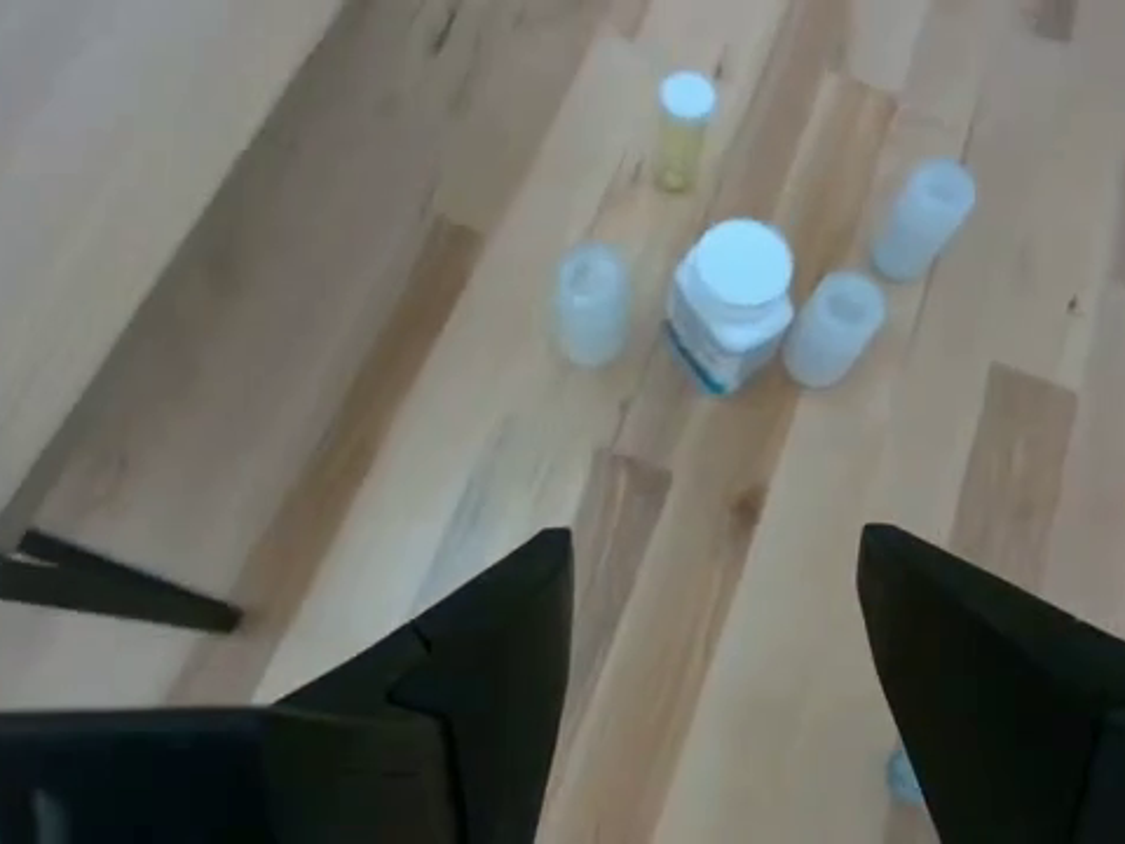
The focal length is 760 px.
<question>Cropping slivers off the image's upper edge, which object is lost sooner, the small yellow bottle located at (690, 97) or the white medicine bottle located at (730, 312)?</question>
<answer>the small yellow bottle</answer>
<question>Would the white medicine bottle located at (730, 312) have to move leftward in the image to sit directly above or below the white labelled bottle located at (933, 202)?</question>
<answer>no</answer>
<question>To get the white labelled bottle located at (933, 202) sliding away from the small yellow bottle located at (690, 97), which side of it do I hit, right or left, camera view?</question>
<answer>left</answer>
